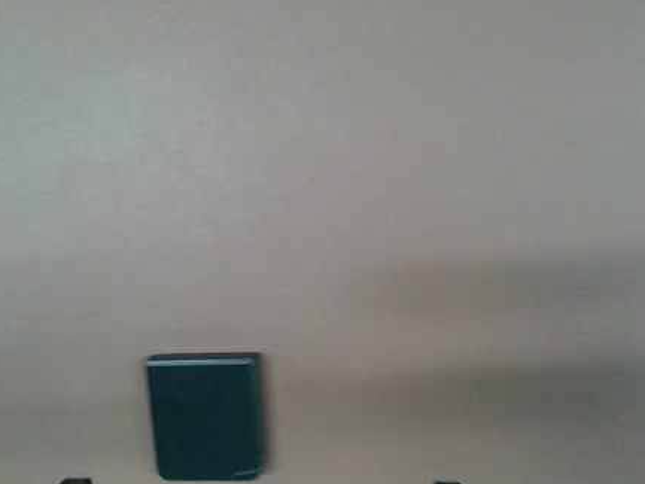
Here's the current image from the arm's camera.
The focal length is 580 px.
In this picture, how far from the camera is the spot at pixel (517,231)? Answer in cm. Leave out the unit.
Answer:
35.4
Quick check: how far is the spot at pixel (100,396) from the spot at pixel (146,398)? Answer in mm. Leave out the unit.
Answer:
33
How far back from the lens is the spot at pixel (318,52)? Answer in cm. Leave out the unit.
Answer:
35.3
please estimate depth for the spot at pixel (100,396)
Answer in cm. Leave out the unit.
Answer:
38.4
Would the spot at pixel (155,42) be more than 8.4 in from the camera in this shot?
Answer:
yes
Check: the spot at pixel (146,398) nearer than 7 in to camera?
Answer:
no
